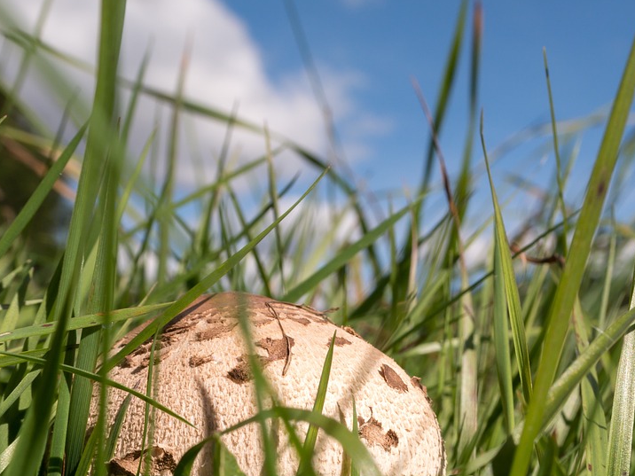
### Kindly provide the distance between the mushroom at pixel x=231, y=399 and pixel x=348, y=374. Use inches. Leave out the unit.
1.2

### Tell me the distance from the viewpoint to the mushroom. Use inches. Leave out the unit.
8.0

### Is it more than 14 inches from the camera to pixel x=348, y=374?
no

### Camera distance of pixel x=345, y=371? Use inches. Leave out the unit.
8.4

### what is distance of pixel x=351, y=383 to the camera
Use inches. Leave out the unit.
8.3

### Pixel x=351, y=383 from pixel x=345, y=371, distance? Use inches. Leave out the unit.
0.2

